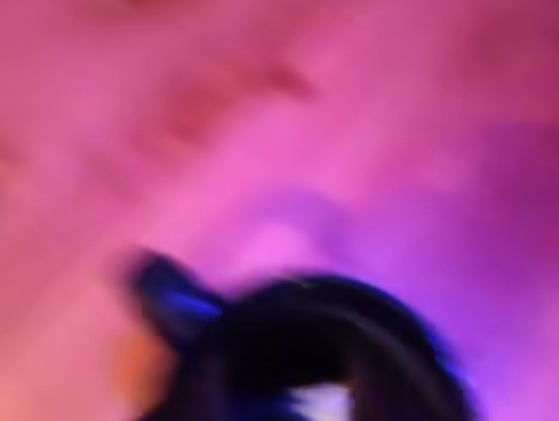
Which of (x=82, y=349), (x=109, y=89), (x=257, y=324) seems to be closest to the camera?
(x=257, y=324)

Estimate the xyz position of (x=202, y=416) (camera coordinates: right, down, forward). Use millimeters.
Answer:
(-11, 29, 108)

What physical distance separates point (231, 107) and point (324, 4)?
6.9 cm

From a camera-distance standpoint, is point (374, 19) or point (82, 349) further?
point (374, 19)

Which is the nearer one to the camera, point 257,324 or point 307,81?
point 257,324

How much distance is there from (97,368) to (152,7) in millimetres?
163

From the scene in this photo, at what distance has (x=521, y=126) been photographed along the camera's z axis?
0.33 meters

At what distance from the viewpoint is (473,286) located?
298mm

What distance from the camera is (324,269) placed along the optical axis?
29.8cm

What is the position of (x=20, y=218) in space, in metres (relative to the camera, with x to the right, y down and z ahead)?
(-0.104, 0.003, 0.301)

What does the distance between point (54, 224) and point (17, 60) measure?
80 mm

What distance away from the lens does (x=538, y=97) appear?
33.2 cm

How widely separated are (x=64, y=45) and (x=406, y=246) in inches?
6.76

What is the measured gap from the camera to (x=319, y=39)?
0.34 meters

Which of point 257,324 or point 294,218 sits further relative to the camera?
point 294,218

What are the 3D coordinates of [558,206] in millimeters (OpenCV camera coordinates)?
(112, -2, 313)

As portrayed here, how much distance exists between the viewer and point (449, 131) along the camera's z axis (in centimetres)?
32.4

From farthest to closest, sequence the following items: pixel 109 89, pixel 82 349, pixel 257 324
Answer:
pixel 109 89 → pixel 82 349 → pixel 257 324

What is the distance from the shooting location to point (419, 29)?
34.3 centimetres

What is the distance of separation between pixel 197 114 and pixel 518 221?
13.9 cm

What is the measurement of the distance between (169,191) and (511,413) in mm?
155

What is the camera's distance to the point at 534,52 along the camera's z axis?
341 millimetres

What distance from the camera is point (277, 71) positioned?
33.2cm
